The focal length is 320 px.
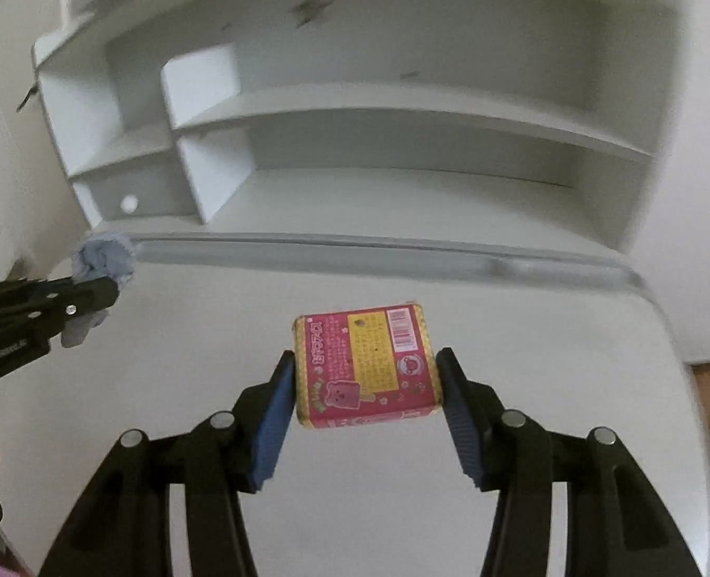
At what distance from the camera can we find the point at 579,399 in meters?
0.16

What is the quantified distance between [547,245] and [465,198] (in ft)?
0.34

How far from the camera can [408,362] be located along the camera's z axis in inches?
4.21

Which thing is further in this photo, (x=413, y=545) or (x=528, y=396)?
(x=528, y=396)

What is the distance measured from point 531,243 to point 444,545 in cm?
25.8

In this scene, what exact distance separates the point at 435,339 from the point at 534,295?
9.4 cm

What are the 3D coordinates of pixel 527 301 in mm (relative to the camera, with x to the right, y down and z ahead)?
(131, 10, 223)

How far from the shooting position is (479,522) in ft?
0.40

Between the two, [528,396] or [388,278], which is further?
[388,278]

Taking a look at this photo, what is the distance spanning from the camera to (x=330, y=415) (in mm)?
97

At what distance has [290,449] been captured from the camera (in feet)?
0.52

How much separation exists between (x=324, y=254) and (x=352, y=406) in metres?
0.19

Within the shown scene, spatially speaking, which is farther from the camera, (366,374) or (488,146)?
(488,146)

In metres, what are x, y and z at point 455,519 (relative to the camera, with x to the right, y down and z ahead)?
(0.048, 0.115, 0.125)

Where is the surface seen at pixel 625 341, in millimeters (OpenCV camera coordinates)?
(210, 43, 185)

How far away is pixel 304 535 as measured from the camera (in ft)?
0.41

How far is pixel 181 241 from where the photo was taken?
0.30 metres

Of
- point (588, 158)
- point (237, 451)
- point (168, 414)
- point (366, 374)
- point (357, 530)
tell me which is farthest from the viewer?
point (588, 158)

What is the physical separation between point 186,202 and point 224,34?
225 millimetres

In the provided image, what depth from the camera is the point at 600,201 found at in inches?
12.05

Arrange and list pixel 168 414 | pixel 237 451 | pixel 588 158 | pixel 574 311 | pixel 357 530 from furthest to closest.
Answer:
pixel 588 158, pixel 574 311, pixel 168 414, pixel 357 530, pixel 237 451

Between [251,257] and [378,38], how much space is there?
280 mm

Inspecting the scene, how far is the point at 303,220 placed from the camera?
0.31m
